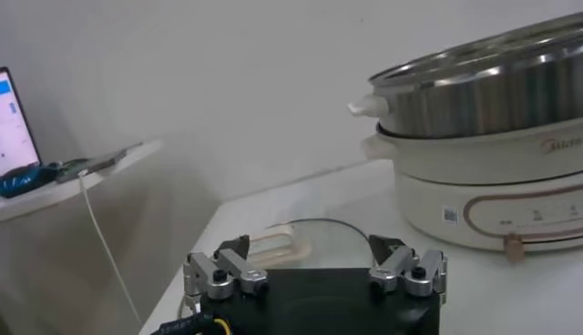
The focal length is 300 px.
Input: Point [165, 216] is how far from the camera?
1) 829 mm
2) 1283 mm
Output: 1
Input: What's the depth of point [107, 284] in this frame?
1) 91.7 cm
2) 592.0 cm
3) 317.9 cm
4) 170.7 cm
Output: 1
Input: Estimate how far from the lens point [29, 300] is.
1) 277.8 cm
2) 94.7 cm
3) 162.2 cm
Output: 2
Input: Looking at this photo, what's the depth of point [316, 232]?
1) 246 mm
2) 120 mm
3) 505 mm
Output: 3
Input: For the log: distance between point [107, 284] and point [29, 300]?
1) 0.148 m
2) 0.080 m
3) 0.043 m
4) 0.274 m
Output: 4
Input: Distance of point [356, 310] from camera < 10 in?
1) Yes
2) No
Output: 1
